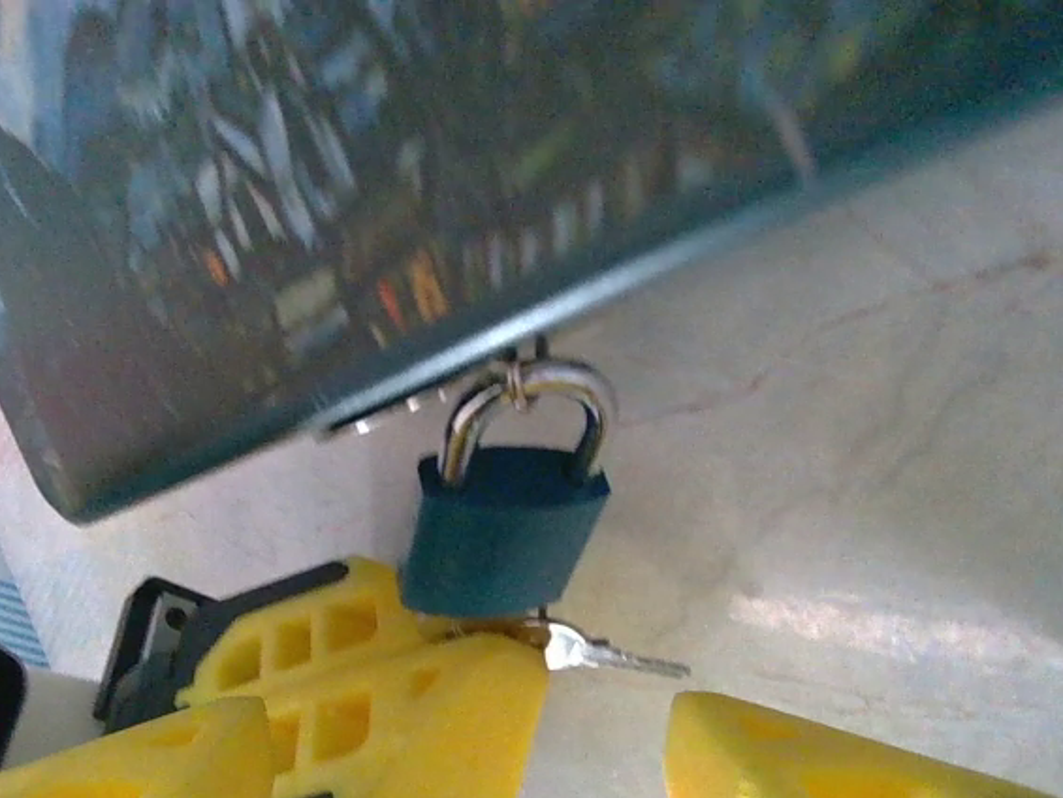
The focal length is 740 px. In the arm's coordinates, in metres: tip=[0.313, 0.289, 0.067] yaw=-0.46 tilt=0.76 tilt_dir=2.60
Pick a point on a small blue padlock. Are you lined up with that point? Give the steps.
Small blue padlock: pixel (505, 527)
Going straight down, the gripper lands at: (681, 560)
Offset right in the picture ≈ -0.005 m
Offset up in the picture ≈ 0.023 m
Picture right, in the arm's axes = (cos(yaw), sin(yaw)) = (cos(-0.46), sin(-0.46)) = (0.896, -0.444)
Picture up, in the arm's axes = (-sin(yaw), cos(yaw)) = (0.444, 0.896)
Move = offset right × picture right + offset up × picture up = -0.005 × (0.896, -0.444) + 0.023 × (0.444, 0.896) = (0.006, 0.023) m
New position = tip + move = (0.313, 0.289) + (0.006, 0.023) = (0.319, 0.312) m
Length of the move = √(0.006² + 0.023²) = 0.024 m
Lined up (within 0.02 m)? 0.024 ≥ 0.02, so no
